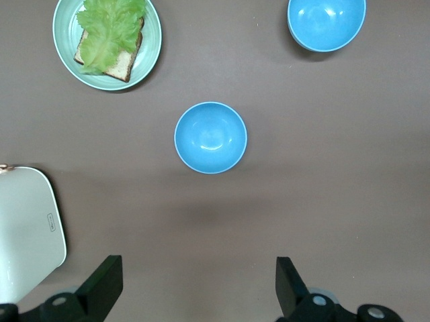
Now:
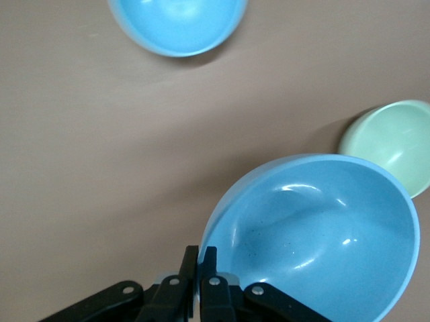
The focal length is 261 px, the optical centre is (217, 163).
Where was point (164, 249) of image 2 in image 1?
[246, 175]
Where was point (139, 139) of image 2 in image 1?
[260, 95]
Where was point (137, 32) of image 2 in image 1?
[292, 29]
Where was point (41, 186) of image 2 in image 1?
[188, 105]
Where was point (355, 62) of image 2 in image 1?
[413, 90]
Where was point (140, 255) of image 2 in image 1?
[230, 174]
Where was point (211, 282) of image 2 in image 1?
on the gripper
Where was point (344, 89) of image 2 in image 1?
[400, 106]
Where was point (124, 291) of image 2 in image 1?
on the gripper
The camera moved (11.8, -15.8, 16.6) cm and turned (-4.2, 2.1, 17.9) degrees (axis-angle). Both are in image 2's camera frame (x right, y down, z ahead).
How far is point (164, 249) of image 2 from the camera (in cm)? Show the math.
Match in image 1: (246, 175)
Lens distortion: small
Corrected for the turn = (246, 175) rotated by (4.2, -2.1, -17.9) degrees = (236, 148)
Shift in y = 148 − 249 = -101 px
Pixels from centre = 148 − 163 = -15 px
Depth = (focal length × move down − pixels from centre × move ahead) ÷ shift = (261 × (-15.8) − (-15) × 16.6) ÷ (-101) = (-4123.8 − (-249)) ÷ (-101) = -3874.8 ÷ (-101) = 38.4 cm
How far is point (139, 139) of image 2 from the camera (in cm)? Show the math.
Match in image 1: (260, 95)
Lens distortion: small
Corrected for the turn = (260, 95) rotated by (4.2, -2.1, -17.9) degrees = (225, 66)
Shift in x = 225 − 139 = 86 px
Pixels from centre = 225 − 217 = 8 px
Depth = (focal length × move right − pixels from centre × move ahead) ÷ shift = (261 × 11.8 − 8 × 16.6) ÷ 86 = (3079.8 − 132.8) ÷ 86 = 2947 ÷ 86 = 34.3 cm
